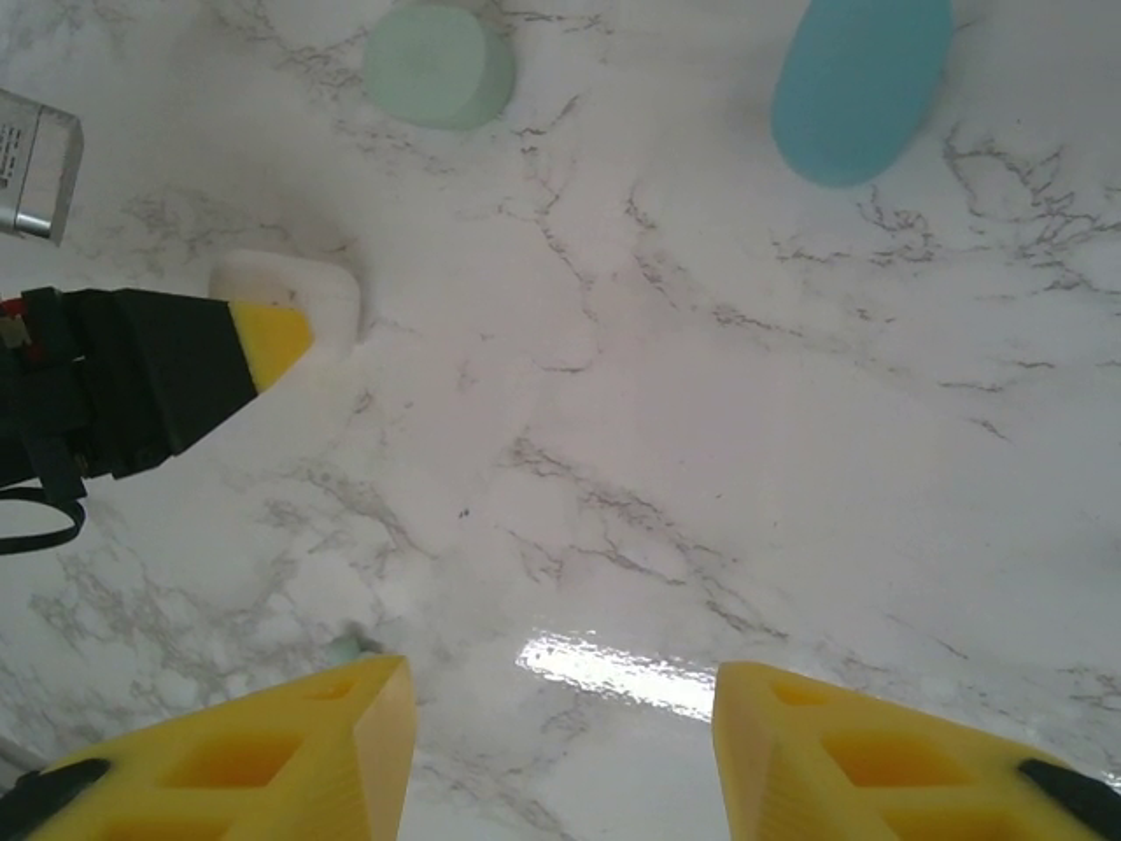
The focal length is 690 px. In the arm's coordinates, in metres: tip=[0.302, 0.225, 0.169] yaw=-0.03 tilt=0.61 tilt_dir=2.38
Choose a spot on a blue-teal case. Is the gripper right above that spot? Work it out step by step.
Blue-teal case: pixel (862, 79)
Where the gripper would land: (781, 505)
Offset right in the image ≈ 0.024 m
Offset up in the image ≈ 0.127 m
Image right, in the arm's axes = (cos(yaw), sin(yaw)) = (cos(-0.03), sin(-0.03)) = (1.000, -0.030)
Image up, in the arm's axes = (-sin(yaw), cos(yaw)) = (0.030, 1.000)
Move = offset right × image right + offset up × image up = 0.024 × (1.000, -0.030) + 0.127 × (0.030, 1.000) = (0.028, 0.126) m
Goal = tip + move = (0.302, 0.225) + (0.028, 0.126) = (0.330, 0.351) m
Distance to move = √(0.028² + 0.126²) = 0.129 m
Lined up (within 0.02 m)? 0.129 ≥ 0.02, so no
